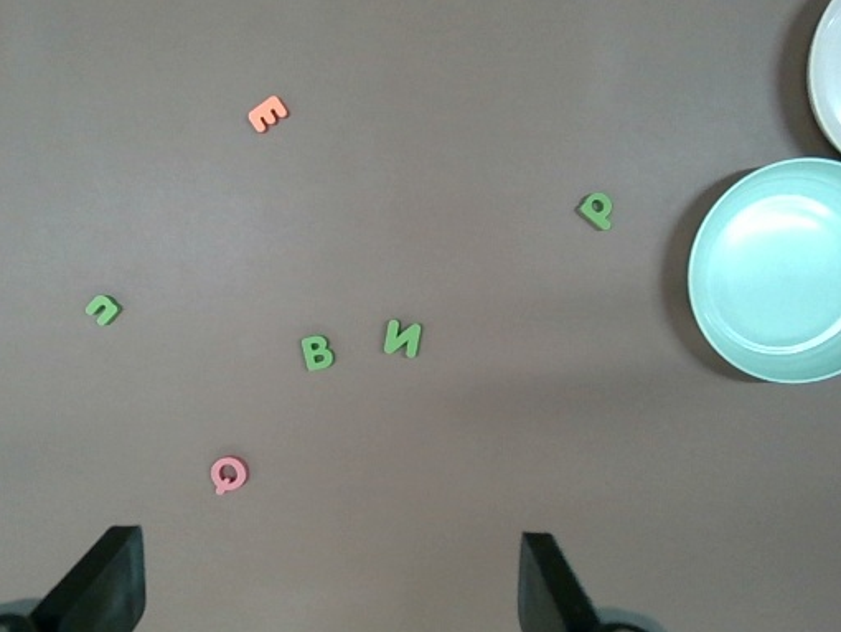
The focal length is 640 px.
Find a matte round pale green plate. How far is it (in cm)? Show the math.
Location: (790, 278)
Edge pixels: (791, 160), (791, 382)
Size in pixels = 382 − 160 = 222 px
True size ≈ 19.7 cm
Distance = focal length × true size ÷ size in pixels = 640 × 19.7 ÷ 222 = 56.8 cm
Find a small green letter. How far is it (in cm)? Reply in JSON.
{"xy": [314, 347], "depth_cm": 59.8}
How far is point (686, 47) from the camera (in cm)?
56.8
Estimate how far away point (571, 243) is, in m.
0.588
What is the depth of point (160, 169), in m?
0.584
